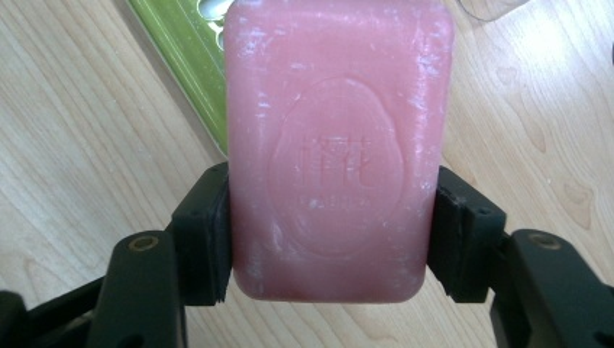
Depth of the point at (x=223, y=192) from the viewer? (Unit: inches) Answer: 3.0 in.
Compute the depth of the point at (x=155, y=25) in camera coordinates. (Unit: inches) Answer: 4.7 in.
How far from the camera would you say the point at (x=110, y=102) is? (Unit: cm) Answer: 15.1 cm.
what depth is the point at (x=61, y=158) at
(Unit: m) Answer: 0.148 m.
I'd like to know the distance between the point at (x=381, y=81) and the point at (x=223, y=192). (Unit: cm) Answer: 4.4 cm.
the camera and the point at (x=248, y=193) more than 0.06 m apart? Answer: Yes.
